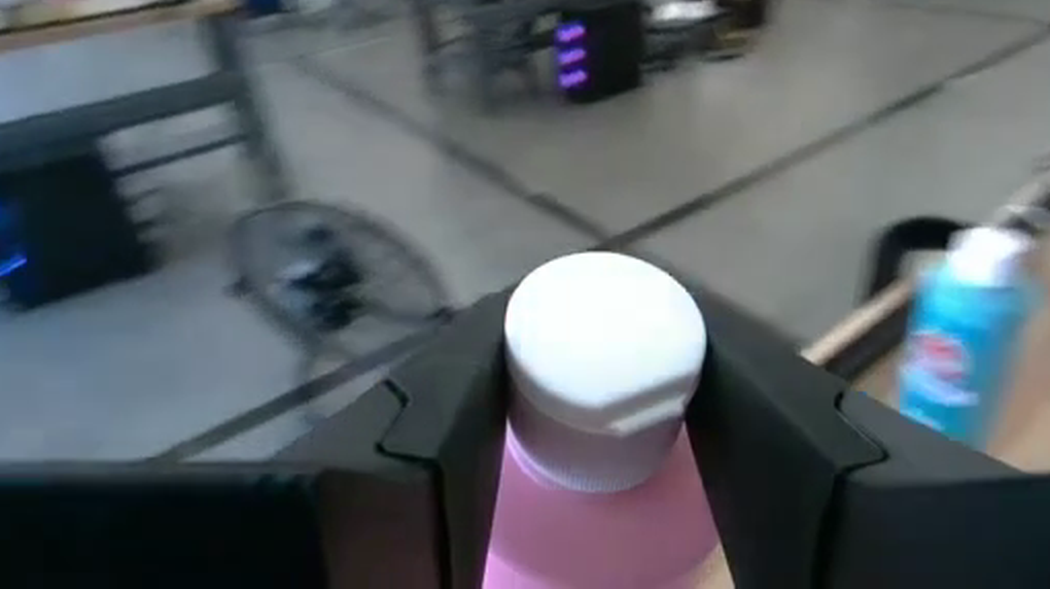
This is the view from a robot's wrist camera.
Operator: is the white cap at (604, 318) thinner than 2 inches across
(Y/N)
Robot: Y.
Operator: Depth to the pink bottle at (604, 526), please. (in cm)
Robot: Around 9.5 centimeters.
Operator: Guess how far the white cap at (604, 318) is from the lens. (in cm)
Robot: Maybe 8.9 centimeters.
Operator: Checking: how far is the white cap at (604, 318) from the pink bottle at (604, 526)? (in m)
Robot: I get 0.031 meters.
